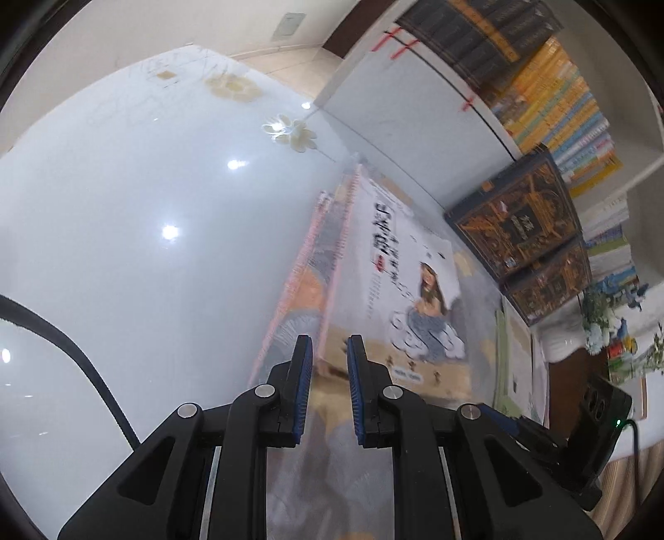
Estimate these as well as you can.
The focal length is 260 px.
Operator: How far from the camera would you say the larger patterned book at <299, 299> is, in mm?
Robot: 176 millimeters
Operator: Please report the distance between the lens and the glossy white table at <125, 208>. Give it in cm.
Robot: 13.7 centimeters
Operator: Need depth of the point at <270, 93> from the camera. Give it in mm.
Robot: 292 millimeters
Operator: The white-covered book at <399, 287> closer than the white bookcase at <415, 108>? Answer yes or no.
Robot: yes
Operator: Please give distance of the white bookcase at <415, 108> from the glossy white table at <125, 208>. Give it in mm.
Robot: 378 millimeters
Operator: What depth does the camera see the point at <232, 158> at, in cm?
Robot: 20.8 centimeters
